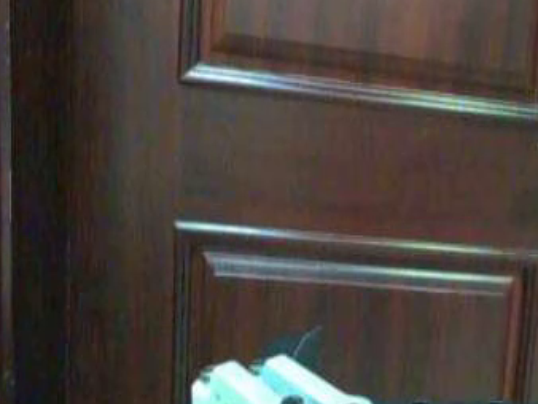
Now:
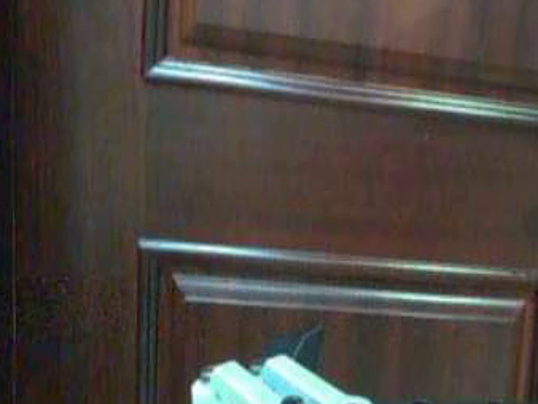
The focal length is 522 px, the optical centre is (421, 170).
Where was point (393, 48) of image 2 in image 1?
[397, 54]
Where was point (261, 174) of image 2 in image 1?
[281, 164]
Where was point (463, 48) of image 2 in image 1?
[458, 54]
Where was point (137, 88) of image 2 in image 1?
[174, 89]
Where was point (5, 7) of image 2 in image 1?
[64, 20]
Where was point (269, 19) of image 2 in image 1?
[288, 29]
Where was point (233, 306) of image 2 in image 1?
[256, 280]
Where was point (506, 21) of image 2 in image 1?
[496, 30]
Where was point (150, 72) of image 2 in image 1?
[185, 75]
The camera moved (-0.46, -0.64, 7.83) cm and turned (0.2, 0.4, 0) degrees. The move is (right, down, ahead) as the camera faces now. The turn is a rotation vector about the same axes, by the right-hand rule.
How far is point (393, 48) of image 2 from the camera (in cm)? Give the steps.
In image 1: (397, 54)
Lens distortion: small, but non-square pixels can throw off triangulation
Depth ~ 55.5 cm
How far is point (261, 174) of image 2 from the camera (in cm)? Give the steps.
In image 1: (281, 164)
Lens distortion: small
Without the rotation = (281, 164) rotated by (-0.2, -0.4, 0) degrees = (277, 166)
Disparity in x = 277 - 261 = 16 px
Pixels from centre = 277 - 421 = -144 px
Depth = (focal length * move right - pixels from centre * move ahead) / disparity = (522 * (-0.46) - (-144) * 7.83) / 16 = (-240.12 - (-1127.52)) / 16 = 887.4 / 16 = 55.5 cm
